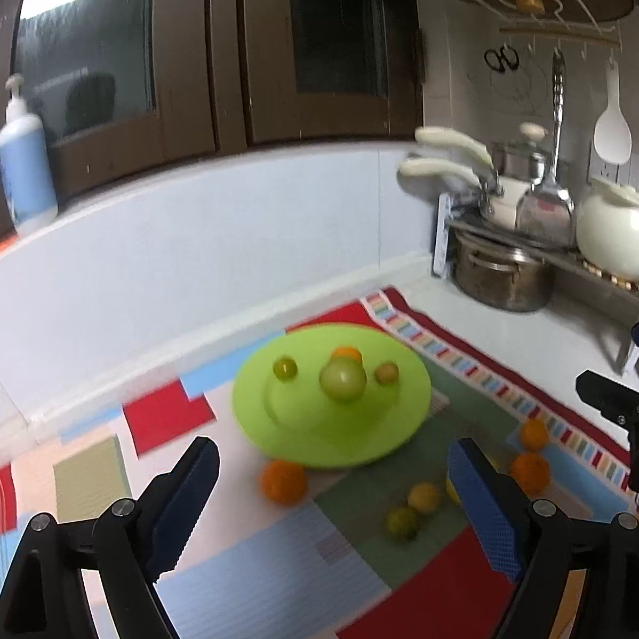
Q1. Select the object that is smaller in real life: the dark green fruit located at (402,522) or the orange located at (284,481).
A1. The dark green fruit

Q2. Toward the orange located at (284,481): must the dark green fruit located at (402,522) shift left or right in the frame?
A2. Left

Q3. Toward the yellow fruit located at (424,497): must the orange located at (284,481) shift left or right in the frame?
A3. Right

